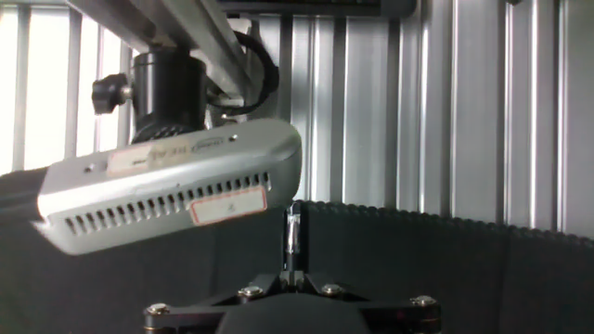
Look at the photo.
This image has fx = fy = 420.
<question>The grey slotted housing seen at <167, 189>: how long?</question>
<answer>approx. 8 cm</answer>
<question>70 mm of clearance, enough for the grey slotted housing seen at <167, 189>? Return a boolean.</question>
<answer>true</answer>
